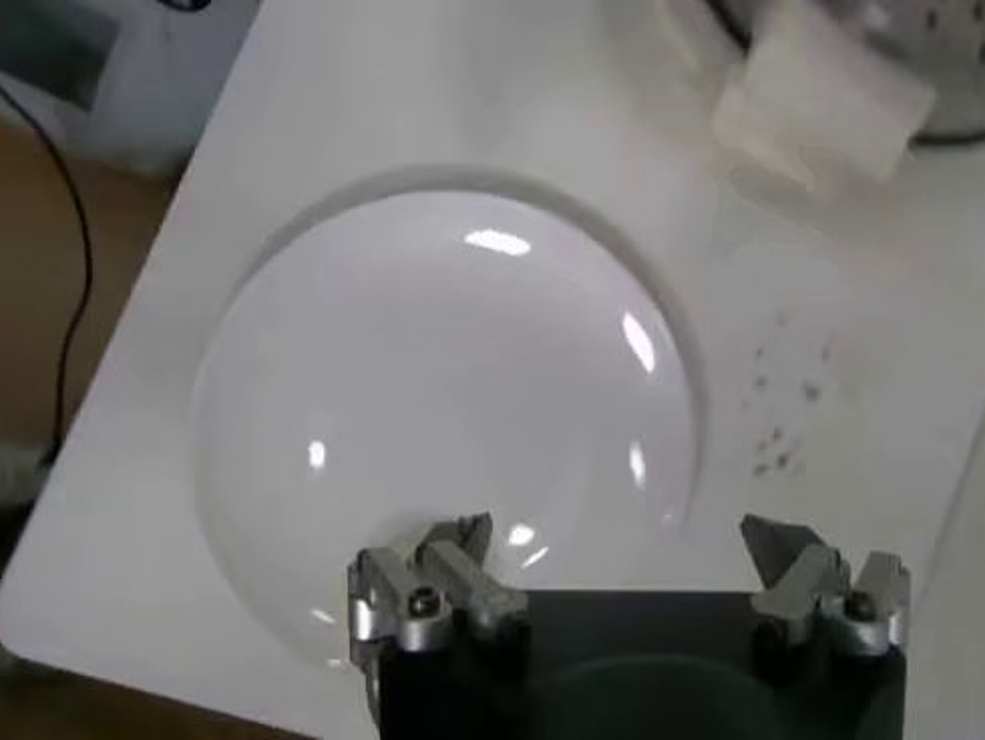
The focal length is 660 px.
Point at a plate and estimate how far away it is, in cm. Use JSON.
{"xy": [445, 377], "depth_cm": 43.8}
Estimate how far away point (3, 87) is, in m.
0.813
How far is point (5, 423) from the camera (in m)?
1.022
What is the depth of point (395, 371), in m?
0.431
